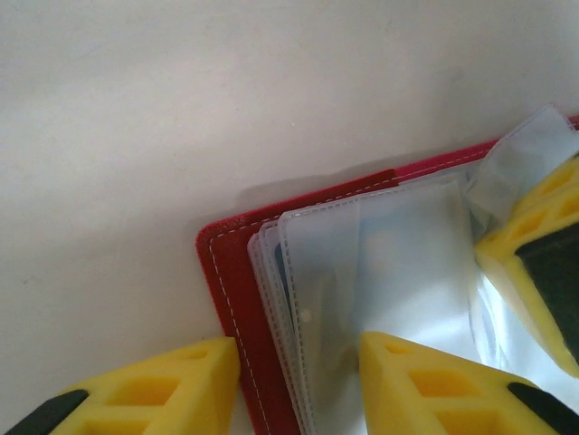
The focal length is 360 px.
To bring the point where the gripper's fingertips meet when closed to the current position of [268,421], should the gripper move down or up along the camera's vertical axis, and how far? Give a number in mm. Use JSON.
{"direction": "down", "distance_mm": 21}

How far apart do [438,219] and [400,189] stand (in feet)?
0.05

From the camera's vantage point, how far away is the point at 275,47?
91mm

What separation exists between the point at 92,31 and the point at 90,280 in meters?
0.06

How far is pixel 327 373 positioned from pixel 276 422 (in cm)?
2.0

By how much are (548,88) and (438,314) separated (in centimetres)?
8.7

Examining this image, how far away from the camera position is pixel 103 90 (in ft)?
0.26

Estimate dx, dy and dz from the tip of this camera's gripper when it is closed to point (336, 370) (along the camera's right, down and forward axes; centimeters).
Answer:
(1.1, 0.6, 0.2)

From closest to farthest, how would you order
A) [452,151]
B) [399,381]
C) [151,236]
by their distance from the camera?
[399,381], [151,236], [452,151]

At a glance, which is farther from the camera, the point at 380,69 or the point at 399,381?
the point at 380,69

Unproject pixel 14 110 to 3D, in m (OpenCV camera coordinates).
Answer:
(-0.059, -0.023, 0.075)

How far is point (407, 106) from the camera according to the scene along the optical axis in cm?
10.4

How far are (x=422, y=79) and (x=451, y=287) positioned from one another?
6.3 centimetres

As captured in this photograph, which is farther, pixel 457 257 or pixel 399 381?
pixel 457 257

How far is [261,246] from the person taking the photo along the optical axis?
0.298ft

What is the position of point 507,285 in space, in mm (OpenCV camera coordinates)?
(53, 17, 86)

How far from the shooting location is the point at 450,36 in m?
0.11

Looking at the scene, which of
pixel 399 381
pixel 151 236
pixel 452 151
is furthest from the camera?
pixel 452 151

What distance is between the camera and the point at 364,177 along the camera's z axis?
10.1cm

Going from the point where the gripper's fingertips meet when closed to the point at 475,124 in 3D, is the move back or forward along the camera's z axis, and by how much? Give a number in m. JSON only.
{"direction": "forward", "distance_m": 0.019}

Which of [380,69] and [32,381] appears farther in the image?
[380,69]

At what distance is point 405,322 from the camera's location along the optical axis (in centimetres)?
10.1

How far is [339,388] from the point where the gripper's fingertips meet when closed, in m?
0.02

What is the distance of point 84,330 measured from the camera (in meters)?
0.08

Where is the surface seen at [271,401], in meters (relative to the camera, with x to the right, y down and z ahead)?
(-0.005, 0.050, 0.096)

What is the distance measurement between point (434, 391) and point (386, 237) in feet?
0.13

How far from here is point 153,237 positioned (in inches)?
3.38
